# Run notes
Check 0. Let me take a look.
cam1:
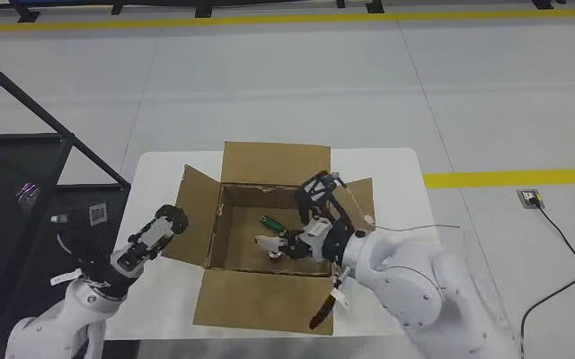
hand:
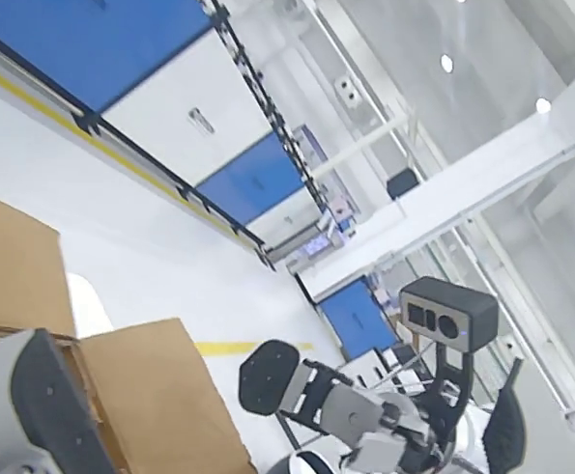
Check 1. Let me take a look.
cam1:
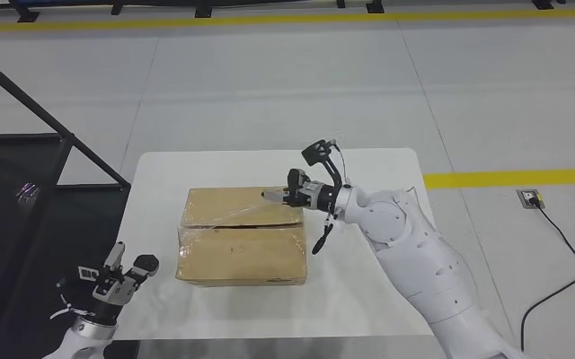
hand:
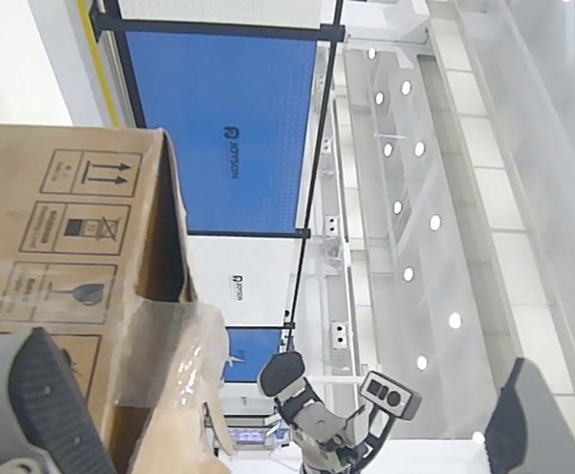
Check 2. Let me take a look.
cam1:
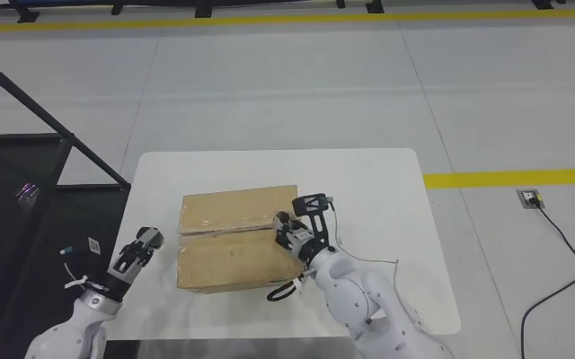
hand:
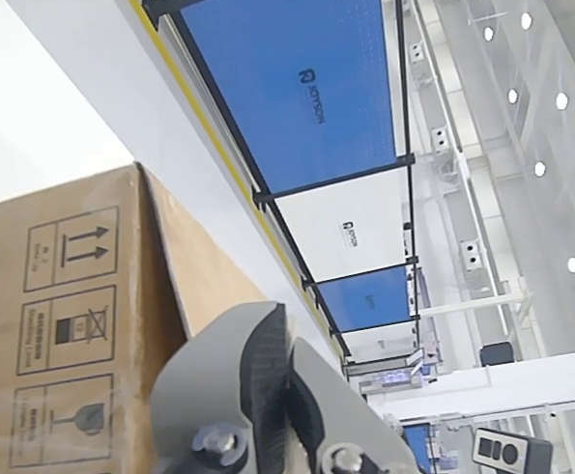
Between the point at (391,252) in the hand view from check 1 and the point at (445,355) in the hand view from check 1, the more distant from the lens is the point at (391,252) in the hand view from check 1.
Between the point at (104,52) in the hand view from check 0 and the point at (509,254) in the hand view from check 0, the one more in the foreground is the point at (104,52) in the hand view from check 0.
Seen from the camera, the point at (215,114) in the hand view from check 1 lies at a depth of 274 cm.
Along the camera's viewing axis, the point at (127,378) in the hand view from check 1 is 18 cm out.
